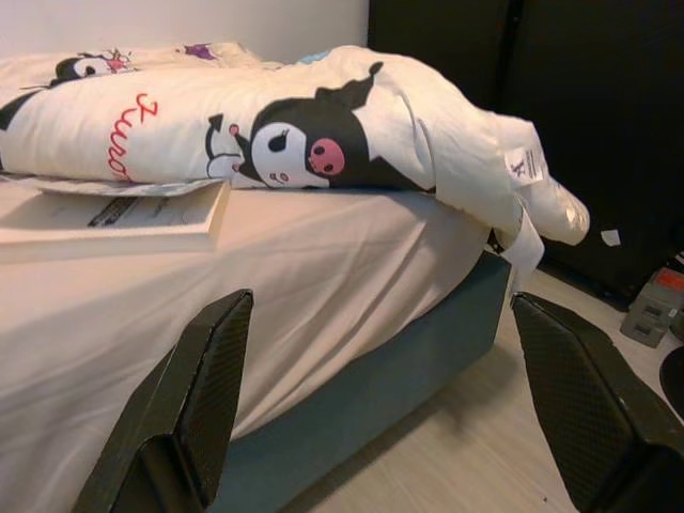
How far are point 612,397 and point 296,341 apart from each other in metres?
0.369

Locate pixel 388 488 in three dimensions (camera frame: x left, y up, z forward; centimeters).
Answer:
(-7.0, -37.9, 69.6)

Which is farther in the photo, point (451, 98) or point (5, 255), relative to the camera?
point (451, 98)

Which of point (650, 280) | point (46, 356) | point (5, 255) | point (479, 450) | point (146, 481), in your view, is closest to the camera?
point (146, 481)

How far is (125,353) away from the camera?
31.5cm

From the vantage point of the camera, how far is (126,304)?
1.046 feet

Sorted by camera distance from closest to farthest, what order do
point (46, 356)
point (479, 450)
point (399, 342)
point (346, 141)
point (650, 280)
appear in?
point (46, 356), point (346, 141), point (399, 342), point (479, 450), point (650, 280)

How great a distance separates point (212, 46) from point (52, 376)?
937 millimetres

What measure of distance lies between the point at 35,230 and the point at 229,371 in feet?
1.262

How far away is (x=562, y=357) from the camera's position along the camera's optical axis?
0.285ft

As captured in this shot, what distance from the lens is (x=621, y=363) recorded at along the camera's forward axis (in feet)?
0.253

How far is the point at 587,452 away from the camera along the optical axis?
0.254 ft

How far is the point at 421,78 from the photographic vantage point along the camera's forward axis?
462 mm

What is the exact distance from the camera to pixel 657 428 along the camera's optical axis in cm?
6.6

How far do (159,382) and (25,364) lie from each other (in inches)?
10.97

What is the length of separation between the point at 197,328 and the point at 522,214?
1.426 ft

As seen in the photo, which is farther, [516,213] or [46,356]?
[516,213]

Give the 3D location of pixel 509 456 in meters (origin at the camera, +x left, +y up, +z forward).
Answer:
(-0.280, -0.347, 0.736)

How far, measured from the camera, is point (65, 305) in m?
0.304

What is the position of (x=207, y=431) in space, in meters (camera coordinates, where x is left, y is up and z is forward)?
(0.024, -0.031, 0.076)

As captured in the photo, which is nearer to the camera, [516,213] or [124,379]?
[124,379]

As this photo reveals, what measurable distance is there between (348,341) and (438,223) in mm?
172

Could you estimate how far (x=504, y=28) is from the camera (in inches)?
39.89
